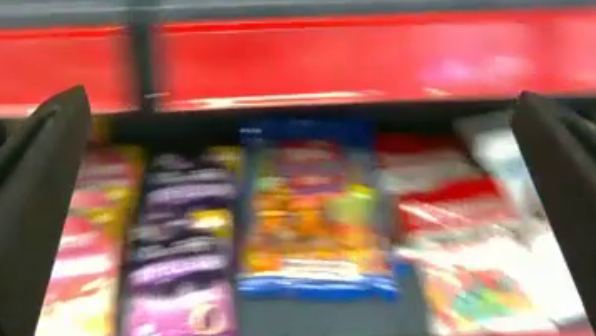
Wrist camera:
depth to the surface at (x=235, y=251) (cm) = 61.1
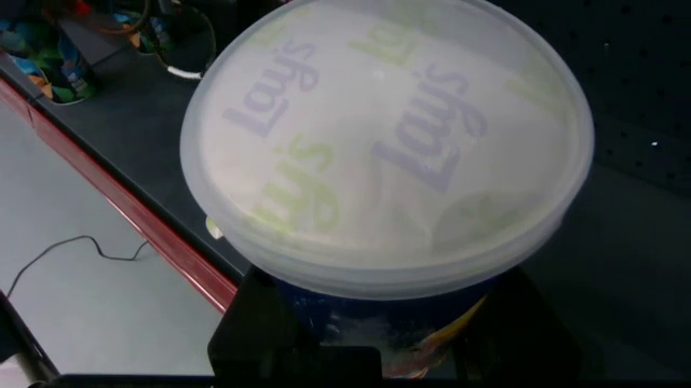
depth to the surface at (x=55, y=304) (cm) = 130.4
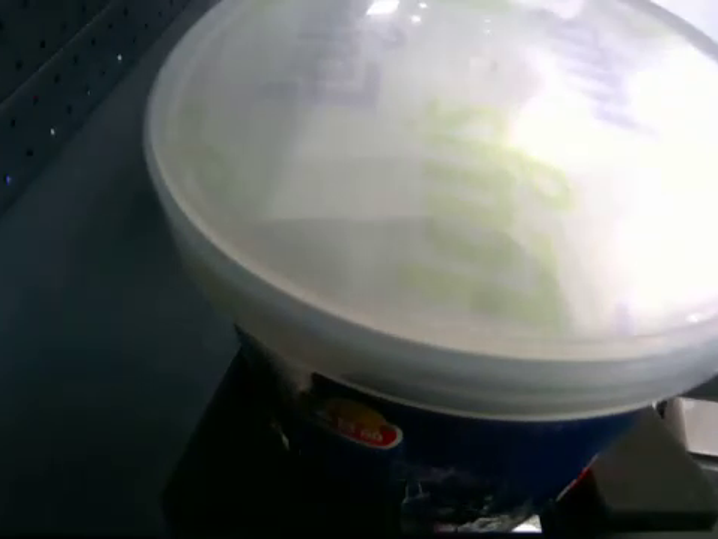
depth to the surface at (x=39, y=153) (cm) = 34.0
